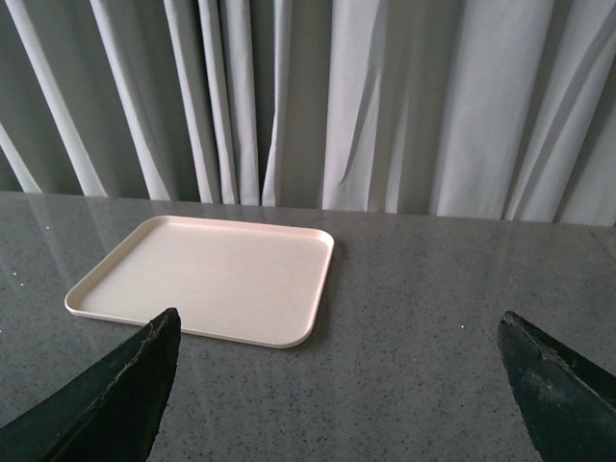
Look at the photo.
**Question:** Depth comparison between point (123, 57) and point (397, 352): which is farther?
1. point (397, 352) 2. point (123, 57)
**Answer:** 2

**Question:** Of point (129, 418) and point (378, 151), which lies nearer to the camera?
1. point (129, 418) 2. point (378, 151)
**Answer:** 1

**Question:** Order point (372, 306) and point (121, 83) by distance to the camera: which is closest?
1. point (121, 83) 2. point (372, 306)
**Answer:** 2

